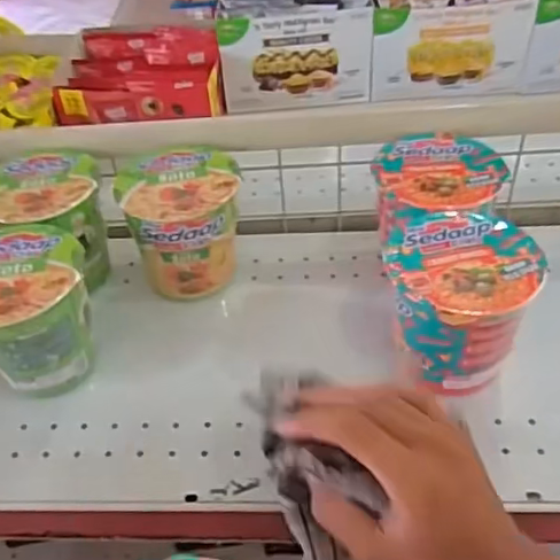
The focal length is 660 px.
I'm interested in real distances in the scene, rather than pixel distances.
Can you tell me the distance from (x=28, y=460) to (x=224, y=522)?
161 mm

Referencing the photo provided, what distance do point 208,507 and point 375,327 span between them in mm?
213

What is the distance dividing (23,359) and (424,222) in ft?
1.058

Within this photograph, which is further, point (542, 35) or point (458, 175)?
point (542, 35)

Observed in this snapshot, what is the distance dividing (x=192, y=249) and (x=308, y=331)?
12.6 centimetres

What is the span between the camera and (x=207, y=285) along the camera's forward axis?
601mm

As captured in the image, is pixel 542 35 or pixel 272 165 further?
pixel 542 35

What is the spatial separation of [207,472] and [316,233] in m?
0.280

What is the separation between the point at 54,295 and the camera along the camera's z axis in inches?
18.72

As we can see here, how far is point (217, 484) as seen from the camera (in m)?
0.484

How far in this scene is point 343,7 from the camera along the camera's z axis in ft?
2.467

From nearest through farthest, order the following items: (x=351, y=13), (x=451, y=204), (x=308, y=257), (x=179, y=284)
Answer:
(x=451, y=204)
(x=179, y=284)
(x=308, y=257)
(x=351, y=13)

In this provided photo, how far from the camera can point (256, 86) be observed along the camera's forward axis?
805 millimetres

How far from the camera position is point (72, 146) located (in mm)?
630

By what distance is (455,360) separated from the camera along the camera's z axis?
485 mm

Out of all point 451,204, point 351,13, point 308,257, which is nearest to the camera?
point 451,204

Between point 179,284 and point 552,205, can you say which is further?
point 552,205

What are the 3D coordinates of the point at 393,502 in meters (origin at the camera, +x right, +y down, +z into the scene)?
(0.058, 0.114, 0.343)

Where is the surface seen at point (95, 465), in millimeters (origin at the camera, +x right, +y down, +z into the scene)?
(-142, 142, 501)

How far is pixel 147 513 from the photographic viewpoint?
47.9cm

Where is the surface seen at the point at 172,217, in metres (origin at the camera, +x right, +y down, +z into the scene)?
(-0.087, -0.051, 0.530)

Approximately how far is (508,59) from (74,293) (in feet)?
1.910

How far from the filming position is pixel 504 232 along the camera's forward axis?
0.496 metres
